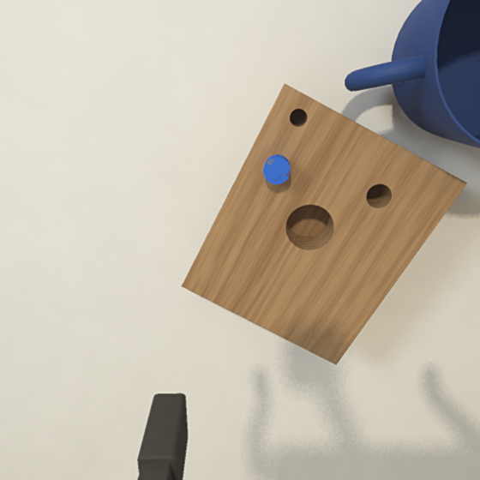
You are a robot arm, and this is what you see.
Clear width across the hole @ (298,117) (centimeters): 0.9
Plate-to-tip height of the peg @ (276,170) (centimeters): 1.3
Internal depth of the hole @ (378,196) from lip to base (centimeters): 2.6
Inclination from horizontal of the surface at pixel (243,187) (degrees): 0
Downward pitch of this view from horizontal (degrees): 71
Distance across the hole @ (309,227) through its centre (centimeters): 2.8
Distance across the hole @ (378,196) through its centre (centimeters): 1.4
